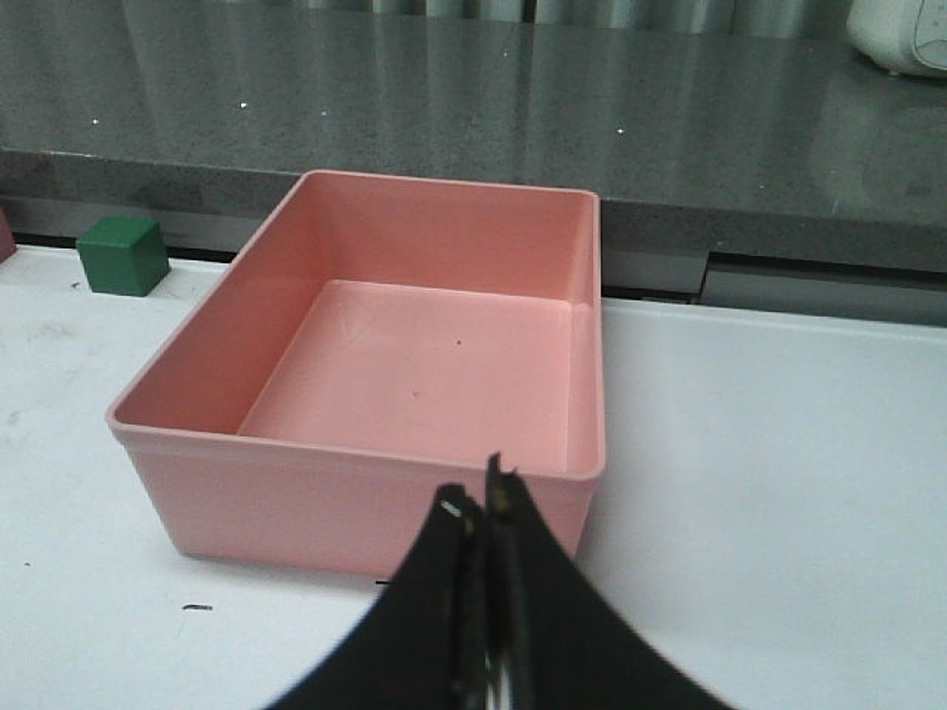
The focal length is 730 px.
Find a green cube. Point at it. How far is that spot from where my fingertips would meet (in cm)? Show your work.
Where the fingertips would meet: at (487, 537), depth ~ 11.7 cm
Green cube: at (123, 255), depth ~ 60.0 cm
Forward = object depth - fingertip depth = 60.0 - 11.7 = 48.3 cm
Right of the fingertips ~ -28.5 cm
Down from the fingertips ~ -10.0 cm
Straight-line distance = sqrt(forward**2 + right**2 + down**2) = sqrt(48.3**2 + (-28.5)**2 + (-10.0)**2) = 57.0 cm
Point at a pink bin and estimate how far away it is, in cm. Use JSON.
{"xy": [403, 329], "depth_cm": 58.9}
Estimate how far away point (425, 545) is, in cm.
9.2
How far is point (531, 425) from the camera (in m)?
0.501
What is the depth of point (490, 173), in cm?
63.1
